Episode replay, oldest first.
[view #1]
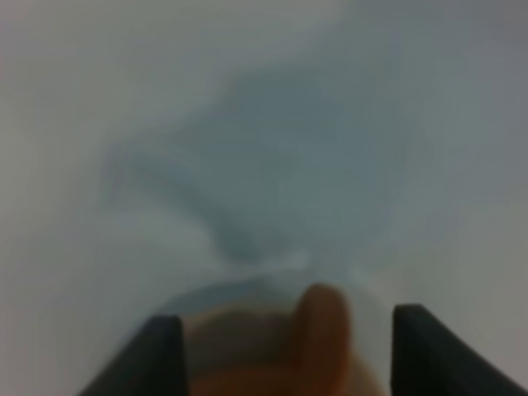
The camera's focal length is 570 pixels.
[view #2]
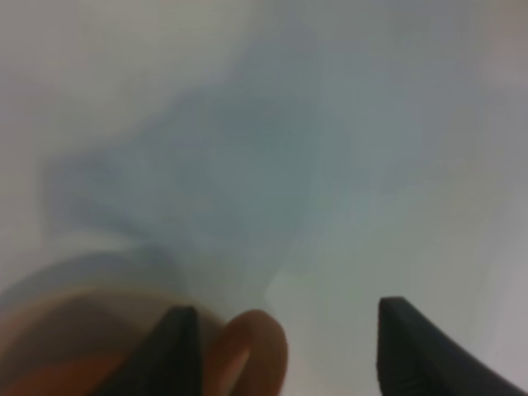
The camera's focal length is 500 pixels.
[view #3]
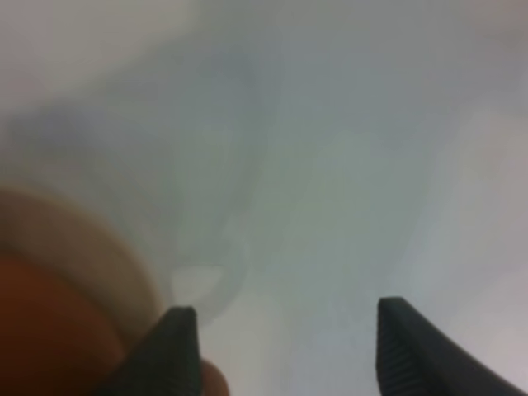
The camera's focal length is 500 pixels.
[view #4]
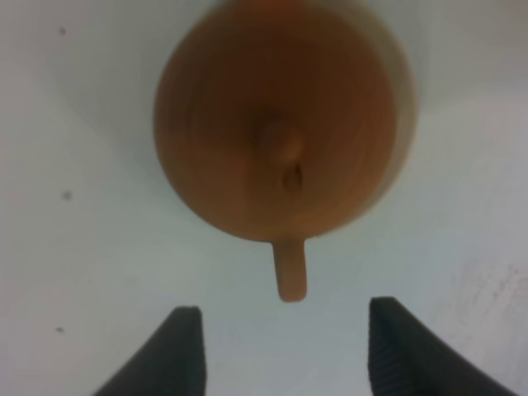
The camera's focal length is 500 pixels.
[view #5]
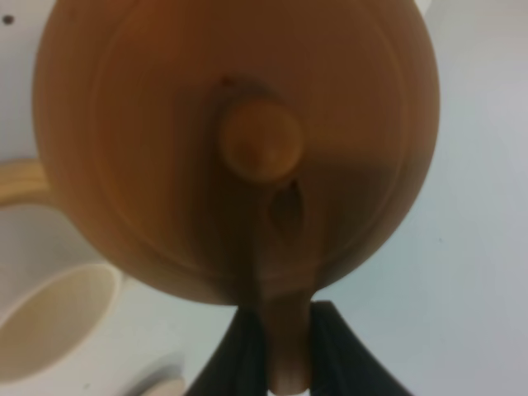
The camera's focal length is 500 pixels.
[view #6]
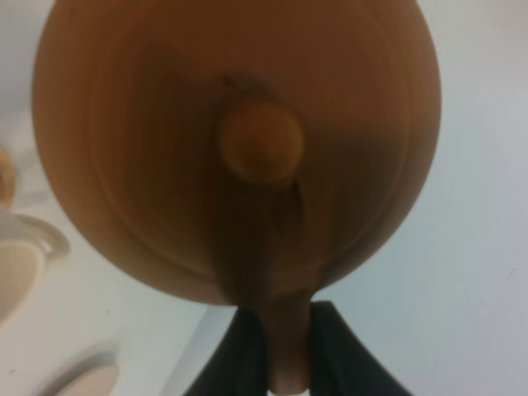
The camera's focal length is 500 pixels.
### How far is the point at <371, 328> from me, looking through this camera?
About 55.3 cm.

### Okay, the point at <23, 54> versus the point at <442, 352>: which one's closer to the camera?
The point at <23, 54>, I think.

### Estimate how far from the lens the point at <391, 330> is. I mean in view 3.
10.3 cm or so.

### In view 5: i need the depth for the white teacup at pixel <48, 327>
Around 19.9 cm.

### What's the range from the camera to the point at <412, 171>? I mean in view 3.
20.6 cm from the camera.

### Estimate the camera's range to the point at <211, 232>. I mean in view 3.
I'd estimate 18.3 cm.

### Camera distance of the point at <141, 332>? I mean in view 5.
That's 35.0 cm.

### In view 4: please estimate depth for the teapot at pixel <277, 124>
About 20.9 cm from the camera.

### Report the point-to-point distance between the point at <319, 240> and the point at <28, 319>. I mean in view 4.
Roughly 15.7 cm in a straight line.

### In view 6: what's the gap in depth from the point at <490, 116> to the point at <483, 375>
That's about 11.4 cm.

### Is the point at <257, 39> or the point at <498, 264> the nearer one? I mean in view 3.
Looks like the point at <257, 39>.

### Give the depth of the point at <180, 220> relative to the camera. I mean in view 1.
I'd say 20.5 cm.

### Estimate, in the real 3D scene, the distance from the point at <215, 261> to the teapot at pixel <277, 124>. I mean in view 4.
The distance is about 7.7 cm.

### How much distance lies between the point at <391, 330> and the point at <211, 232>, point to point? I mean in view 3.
Approximately 9.3 cm.

